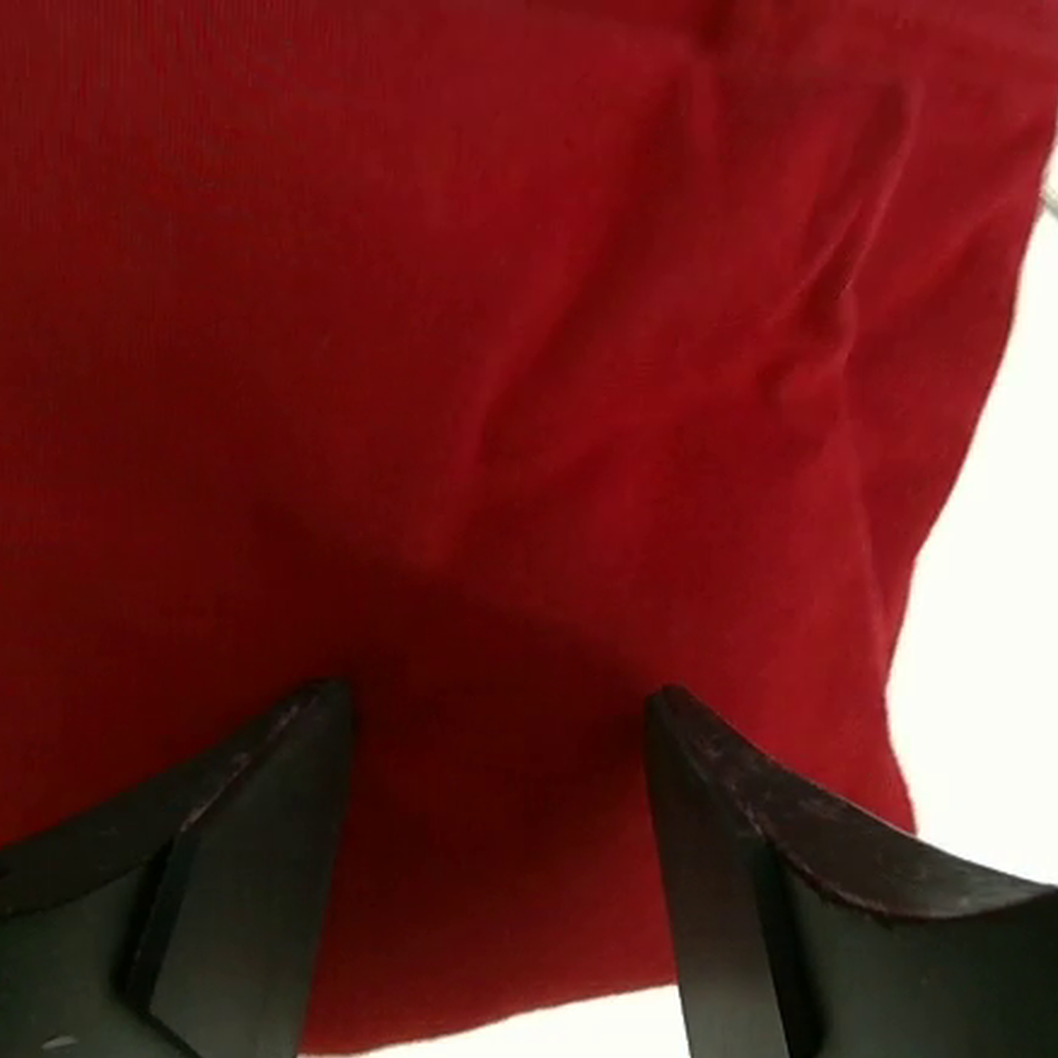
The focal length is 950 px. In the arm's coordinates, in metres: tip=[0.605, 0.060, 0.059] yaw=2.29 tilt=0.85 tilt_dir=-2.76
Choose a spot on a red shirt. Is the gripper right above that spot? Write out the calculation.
Red shirt: pixel (506, 363)
Spot straight below the gripper: (477, 685)
Gap right in the picture ≈ 0.005 m
Gap up in the picture ≈ 0.053 m
Picture right, in the arm's axes = (cos(yaw), sin(yaw)) = (cos(2.29), sin(2.29)) = (-0.659, 0.752)
Picture up, in the arm's axes = (-sin(yaw), cos(yaw)) = (-0.752, -0.659)
Move = gap right × picture right + gap up × picture up = 0.005 × (-0.659, 0.752) + 0.053 × (-0.752, -0.659) = (-0.043, -0.031) m
Goal = tip + move = (0.605, 0.060) + (-0.043, -0.031) = (0.562, 0.029) m
Distance to move = √((-0.043)² + (-0.031)²) = 0.053 m
Lined up (within 0.02 m)? 0.053 ≥ 0.02, so no
